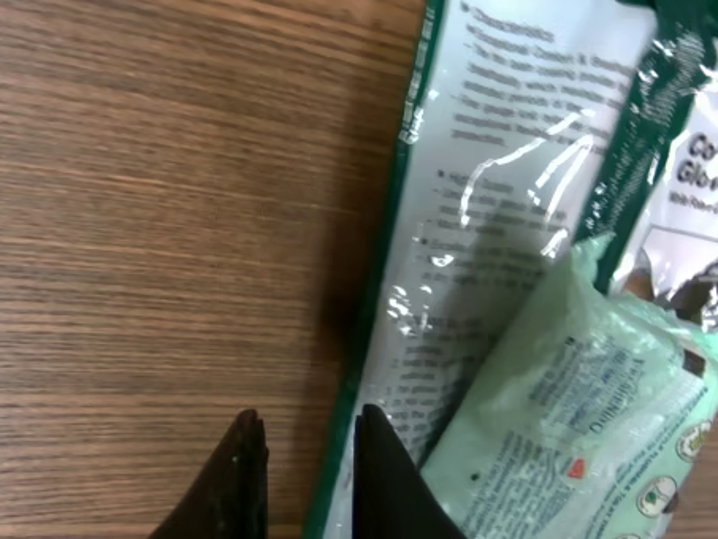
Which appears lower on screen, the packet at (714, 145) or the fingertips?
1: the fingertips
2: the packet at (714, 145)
1
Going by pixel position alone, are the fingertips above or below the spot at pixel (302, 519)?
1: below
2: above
2
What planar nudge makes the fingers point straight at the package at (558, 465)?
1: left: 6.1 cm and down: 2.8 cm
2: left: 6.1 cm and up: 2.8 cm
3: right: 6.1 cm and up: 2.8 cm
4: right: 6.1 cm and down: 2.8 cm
4
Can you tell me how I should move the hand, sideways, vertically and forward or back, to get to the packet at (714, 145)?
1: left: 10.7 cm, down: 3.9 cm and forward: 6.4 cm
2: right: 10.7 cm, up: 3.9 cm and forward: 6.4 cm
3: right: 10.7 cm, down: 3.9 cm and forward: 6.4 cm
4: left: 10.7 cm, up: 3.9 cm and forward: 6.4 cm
2
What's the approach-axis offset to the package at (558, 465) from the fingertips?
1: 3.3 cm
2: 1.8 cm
2
